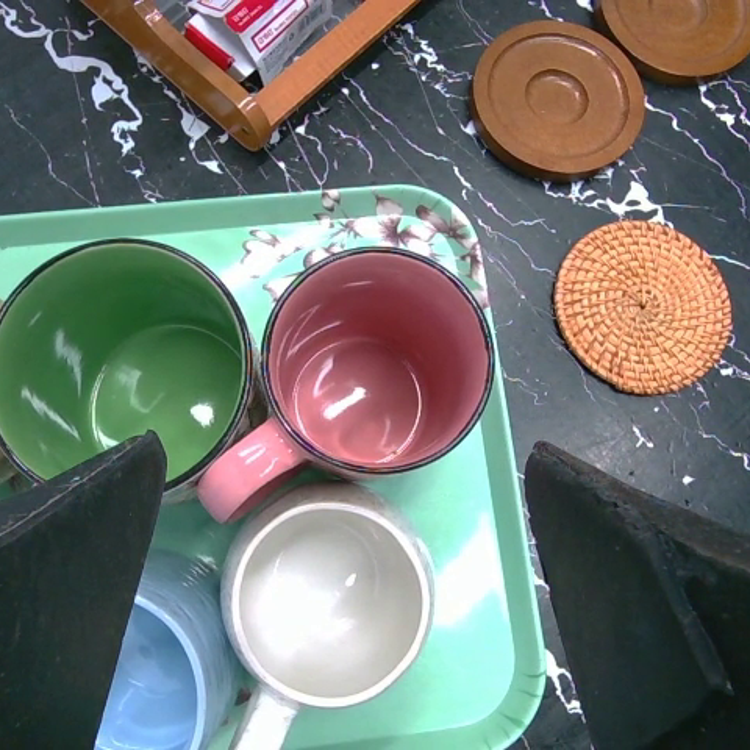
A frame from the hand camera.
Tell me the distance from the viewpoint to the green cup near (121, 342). It's roughly 0.321 m from the lens.
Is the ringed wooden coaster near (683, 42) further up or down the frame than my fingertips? The ringed wooden coaster near (683, 42) is further up in the frame.
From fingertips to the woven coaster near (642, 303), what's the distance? Close to 0.283 m.
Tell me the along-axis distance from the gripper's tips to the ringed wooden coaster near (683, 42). 0.342 m forward.
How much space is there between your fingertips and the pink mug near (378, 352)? Distance is 0.192 m.
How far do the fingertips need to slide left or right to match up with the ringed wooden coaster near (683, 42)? Just about 0.218 m to the right.
